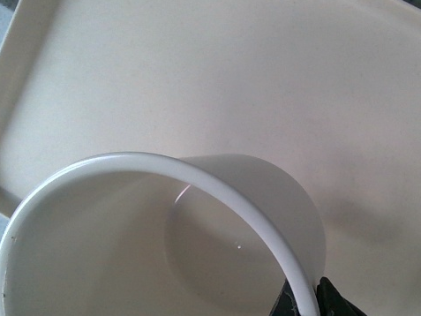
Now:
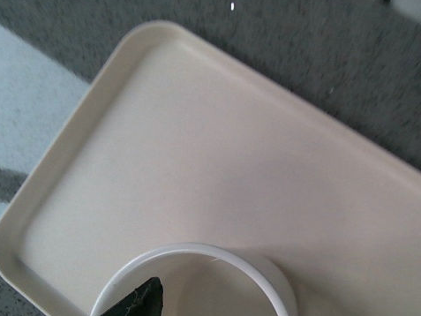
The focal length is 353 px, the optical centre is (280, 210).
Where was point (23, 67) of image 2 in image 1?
out of view
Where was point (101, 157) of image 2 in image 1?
[64, 54]
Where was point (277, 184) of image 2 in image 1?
[274, 60]
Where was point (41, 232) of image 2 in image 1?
[13, 150]
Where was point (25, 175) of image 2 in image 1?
out of view
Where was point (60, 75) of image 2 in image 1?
out of view
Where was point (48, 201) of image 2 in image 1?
[14, 114]
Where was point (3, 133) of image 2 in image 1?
out of view
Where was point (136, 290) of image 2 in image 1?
on the gripper
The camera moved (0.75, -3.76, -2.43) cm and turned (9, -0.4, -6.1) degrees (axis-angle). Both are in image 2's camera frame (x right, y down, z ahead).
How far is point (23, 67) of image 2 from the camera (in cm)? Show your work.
In image 1: out of view, so can't triangulate
Depth by eye ≈ 27.8 cm
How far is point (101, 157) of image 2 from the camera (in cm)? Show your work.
In image 1: (64, 54)
Lens distortion: small
Without the rotation = (64, 54) rotated by (-9, 0.4, 6.1) degrees = (94, 97)
Parallax in y = 97 - 157 = -60 px
Pixels from centre = 97 - 210 = -113 px
Depth = (focal length · move down - pixels from centre · move ahead) / parallax = (353 · (-3.76) - (-113) · (-2.43)) / (-60) = (-1327.28 - 274.59) / (-60) = -1601.87 / (-60) = 26.7 cm
